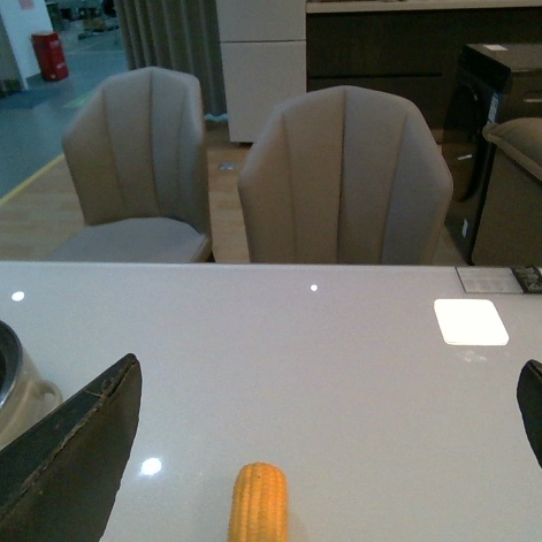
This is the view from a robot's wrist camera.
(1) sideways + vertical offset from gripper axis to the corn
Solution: 0.033 m to the left, 0.278 m down
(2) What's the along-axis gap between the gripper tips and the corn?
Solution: 0.136 m
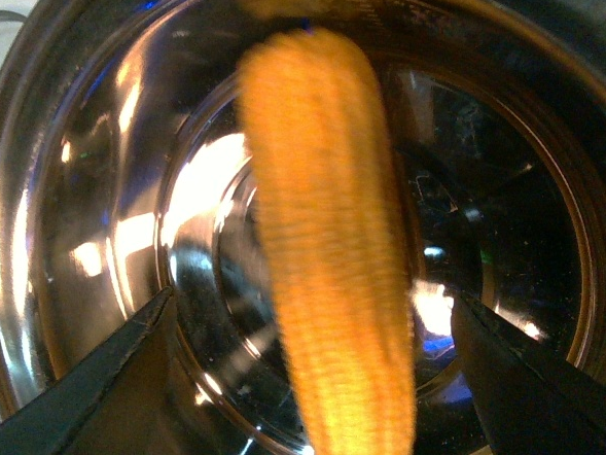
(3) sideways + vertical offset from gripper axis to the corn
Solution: 0.002 m to the right, 0.038 m up
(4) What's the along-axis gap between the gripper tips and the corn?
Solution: 0.043 m
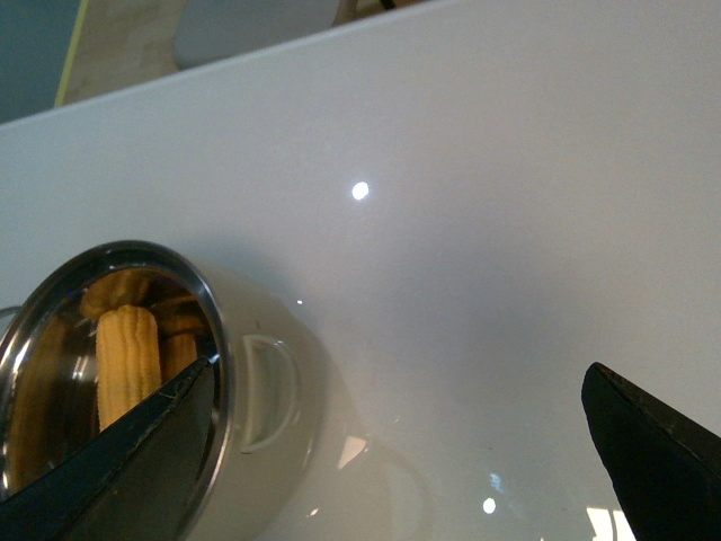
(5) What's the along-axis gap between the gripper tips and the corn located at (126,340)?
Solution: 0.203 m
